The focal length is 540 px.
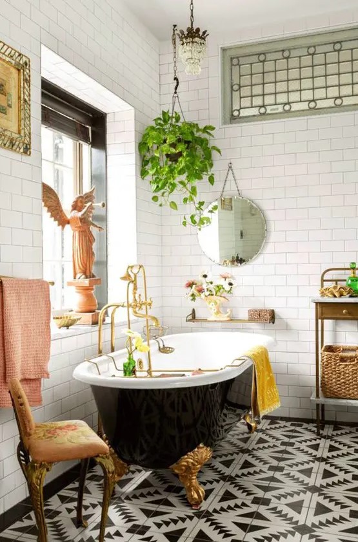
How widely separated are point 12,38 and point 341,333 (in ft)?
11.2

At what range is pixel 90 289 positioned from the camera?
4.04 metres

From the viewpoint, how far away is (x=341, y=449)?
13.0 feet

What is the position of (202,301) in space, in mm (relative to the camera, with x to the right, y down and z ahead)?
(220, 290, 5078)

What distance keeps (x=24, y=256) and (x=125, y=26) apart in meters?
2.41

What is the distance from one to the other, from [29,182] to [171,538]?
2.09 meters

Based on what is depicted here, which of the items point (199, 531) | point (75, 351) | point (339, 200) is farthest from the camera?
point (339, 200)

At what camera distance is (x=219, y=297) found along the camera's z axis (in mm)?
4828

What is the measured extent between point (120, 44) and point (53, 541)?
11.9ft

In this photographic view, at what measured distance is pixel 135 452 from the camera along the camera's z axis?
3043mm

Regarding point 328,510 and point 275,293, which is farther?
point 275,293

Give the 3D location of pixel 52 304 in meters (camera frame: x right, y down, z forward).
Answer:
(-0.98, 0.26, 4.17)

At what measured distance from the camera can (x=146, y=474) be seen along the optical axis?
11.5ft

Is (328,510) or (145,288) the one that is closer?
(328,510)

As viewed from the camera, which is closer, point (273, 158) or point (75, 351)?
point (75, 351)

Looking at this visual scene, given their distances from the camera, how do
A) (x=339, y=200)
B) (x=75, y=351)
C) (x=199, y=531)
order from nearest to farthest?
(x=199, y=531) < (x=75, y=351) < (x=339, y=200)

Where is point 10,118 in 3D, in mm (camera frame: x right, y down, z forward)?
(-936, -848, 2979)

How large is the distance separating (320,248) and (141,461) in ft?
8.35

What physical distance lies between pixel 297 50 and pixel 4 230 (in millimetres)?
3288

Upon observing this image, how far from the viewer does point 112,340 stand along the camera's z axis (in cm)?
373

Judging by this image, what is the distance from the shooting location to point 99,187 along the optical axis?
184 inches

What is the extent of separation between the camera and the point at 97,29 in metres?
3.96

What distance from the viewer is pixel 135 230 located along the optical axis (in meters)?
4.61
